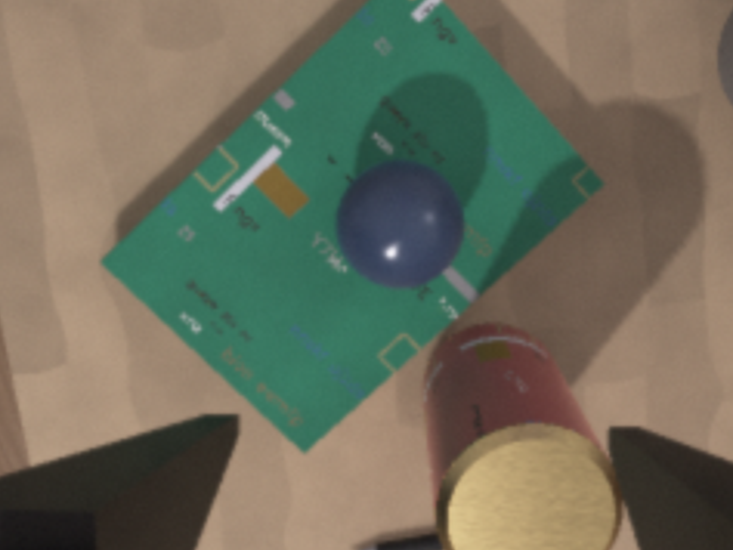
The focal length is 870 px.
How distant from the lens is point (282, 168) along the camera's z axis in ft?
1.217

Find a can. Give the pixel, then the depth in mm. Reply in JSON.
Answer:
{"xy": [514, 465], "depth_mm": 294}

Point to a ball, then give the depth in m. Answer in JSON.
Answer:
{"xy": [400, 224], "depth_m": 0.323}

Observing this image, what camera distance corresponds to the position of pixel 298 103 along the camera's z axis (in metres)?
0.364

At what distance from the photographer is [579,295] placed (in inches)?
15.94

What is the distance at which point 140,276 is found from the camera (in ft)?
1.260

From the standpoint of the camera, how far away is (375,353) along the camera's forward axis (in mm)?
391

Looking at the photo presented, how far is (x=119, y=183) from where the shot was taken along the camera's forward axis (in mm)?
397

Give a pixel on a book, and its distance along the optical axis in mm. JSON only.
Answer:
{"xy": [279, 193], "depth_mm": 374}

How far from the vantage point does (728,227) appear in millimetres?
395
